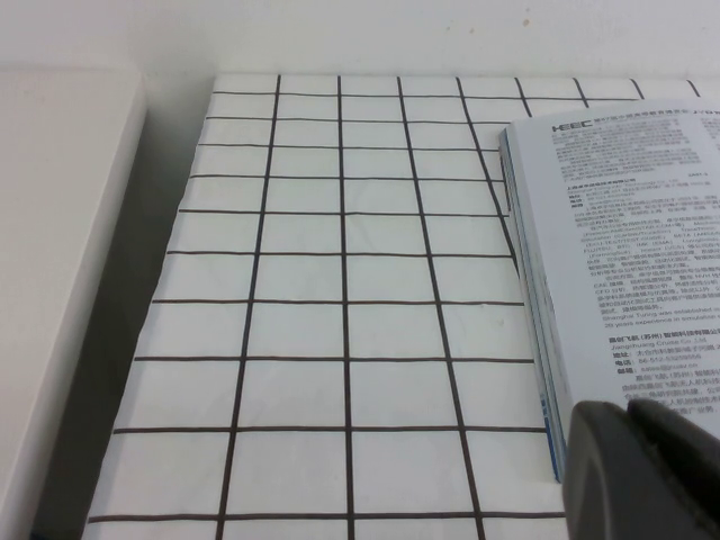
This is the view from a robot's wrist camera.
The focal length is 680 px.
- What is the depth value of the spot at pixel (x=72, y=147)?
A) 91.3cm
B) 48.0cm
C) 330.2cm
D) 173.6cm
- B
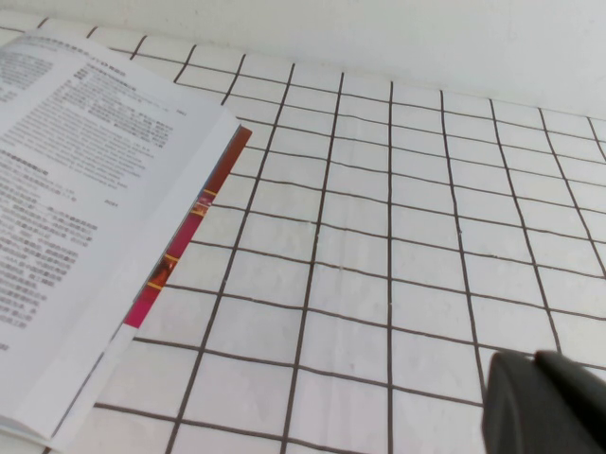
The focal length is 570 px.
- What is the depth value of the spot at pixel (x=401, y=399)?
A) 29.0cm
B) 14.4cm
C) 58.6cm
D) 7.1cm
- A
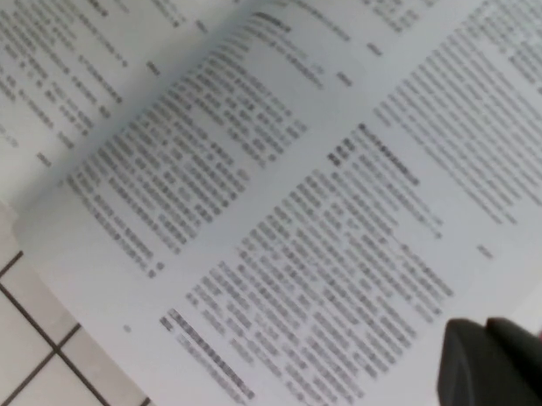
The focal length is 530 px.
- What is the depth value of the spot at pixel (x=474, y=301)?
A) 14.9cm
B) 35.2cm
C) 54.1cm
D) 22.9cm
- D
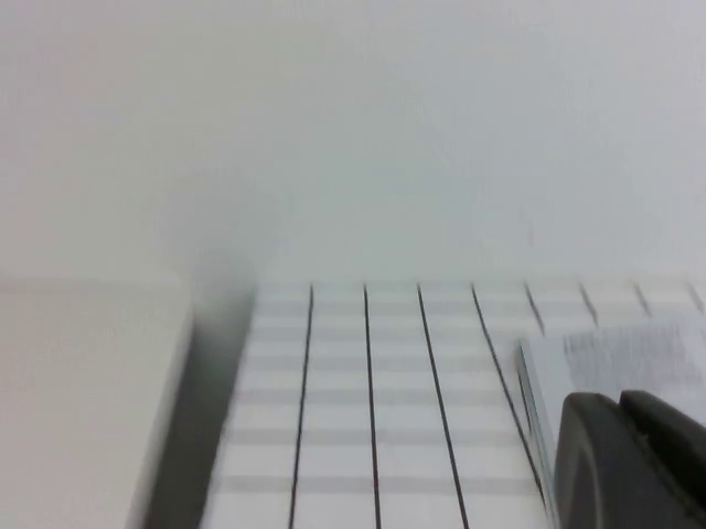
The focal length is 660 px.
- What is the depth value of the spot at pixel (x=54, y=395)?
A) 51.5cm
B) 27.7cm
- A
